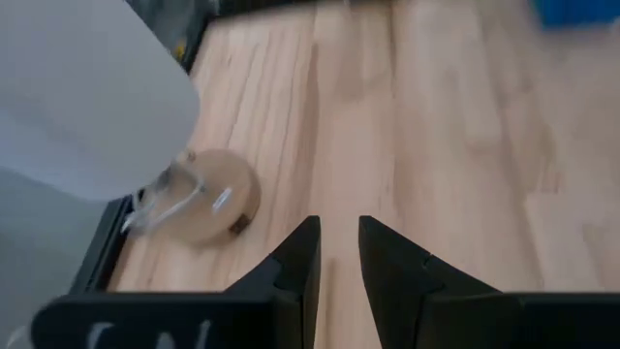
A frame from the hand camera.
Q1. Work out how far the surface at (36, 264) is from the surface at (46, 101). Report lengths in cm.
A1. The distance is about 53 cm.

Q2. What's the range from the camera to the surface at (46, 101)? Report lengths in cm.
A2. Roughly 19 cm.

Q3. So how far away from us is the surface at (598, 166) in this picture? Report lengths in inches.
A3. Maybe 14 in.

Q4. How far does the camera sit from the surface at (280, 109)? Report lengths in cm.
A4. The surface at (280, 109) sits about 51 cm away.

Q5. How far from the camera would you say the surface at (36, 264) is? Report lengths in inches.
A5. 22 in.

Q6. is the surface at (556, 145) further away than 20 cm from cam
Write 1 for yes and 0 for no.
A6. 1

